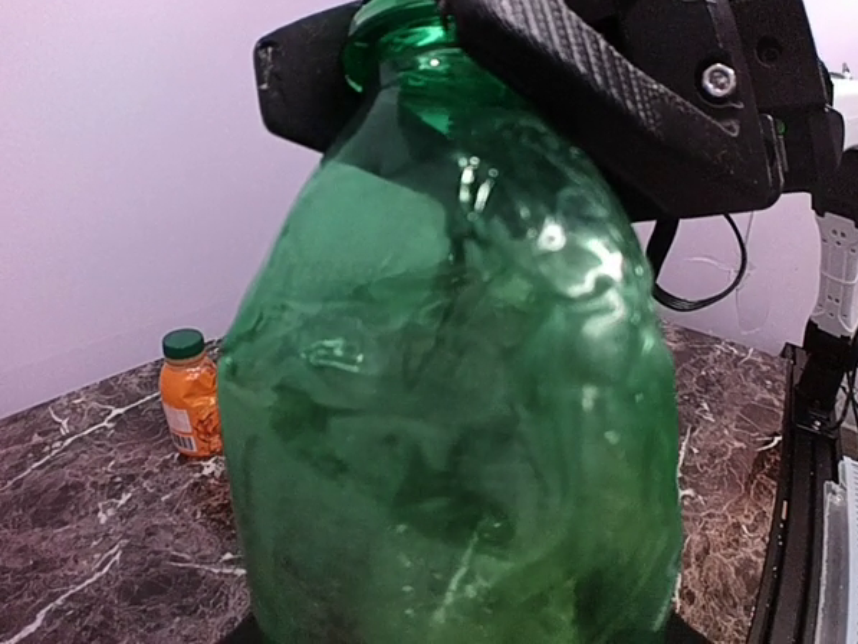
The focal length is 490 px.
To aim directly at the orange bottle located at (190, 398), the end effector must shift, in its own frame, down.
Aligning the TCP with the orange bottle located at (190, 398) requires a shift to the left.
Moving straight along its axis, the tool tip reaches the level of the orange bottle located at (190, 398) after 261 millimetres.
